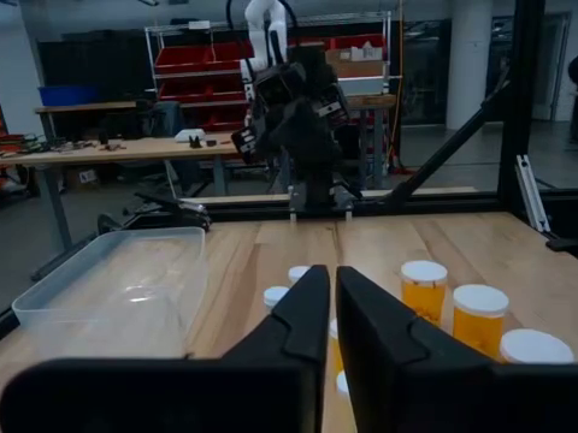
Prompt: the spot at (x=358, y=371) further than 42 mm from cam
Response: Yes

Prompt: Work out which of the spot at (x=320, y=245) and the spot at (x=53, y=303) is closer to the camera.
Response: spot at (x=53, y=303)

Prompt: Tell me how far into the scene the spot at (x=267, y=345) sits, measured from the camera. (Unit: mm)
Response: 63

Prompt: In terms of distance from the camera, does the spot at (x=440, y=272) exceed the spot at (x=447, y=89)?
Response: No

